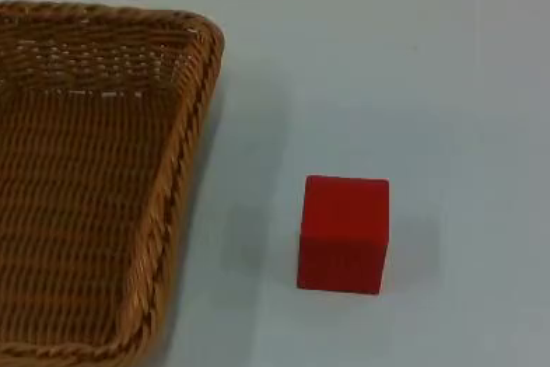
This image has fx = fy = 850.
The width of the red cube is 1.9 in.
The camera depth at the red cube is 18.7 in.
